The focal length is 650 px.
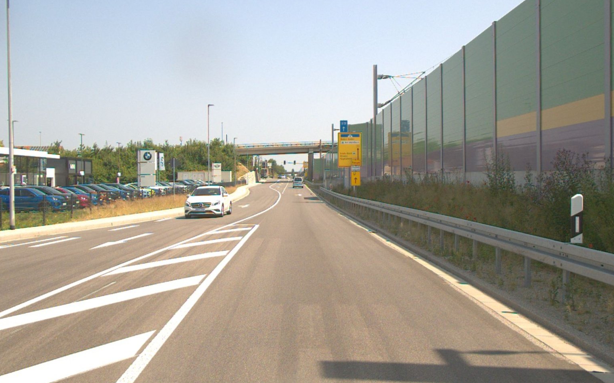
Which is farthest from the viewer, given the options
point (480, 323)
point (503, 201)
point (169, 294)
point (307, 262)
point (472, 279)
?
point (503, 201)

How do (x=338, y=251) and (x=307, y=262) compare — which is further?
(x=338, y=251)

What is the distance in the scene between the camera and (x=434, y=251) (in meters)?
13.7

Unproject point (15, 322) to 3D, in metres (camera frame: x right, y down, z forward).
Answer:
(-3.19, 1.37, 7.13)

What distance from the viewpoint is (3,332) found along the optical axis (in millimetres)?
6631

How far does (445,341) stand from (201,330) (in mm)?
2415

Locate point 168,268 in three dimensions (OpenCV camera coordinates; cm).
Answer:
(-241, 129, 1135)

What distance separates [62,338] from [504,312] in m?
4.90

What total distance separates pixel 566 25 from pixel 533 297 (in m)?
9.31

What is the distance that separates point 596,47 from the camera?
545 inches

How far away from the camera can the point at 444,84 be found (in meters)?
27.7

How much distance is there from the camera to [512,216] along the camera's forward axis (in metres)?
14.3

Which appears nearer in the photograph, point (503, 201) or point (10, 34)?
point (503, 201)

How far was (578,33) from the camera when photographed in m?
14.8

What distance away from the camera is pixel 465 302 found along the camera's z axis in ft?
27.4

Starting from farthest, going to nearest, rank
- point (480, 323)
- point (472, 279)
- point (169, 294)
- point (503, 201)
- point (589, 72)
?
point (503, 201), point (589, 72), point (472, 279), point (169, 294), point (480, 323)

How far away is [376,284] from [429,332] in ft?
9.80

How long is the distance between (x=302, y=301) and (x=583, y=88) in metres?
9.57

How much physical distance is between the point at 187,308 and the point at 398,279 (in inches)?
147

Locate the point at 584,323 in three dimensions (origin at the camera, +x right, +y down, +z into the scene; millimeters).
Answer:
(2855, 1301, 6685)

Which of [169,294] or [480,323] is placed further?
[169,294]

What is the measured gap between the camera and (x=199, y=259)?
41.3 ft

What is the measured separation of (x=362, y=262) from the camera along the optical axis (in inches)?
488
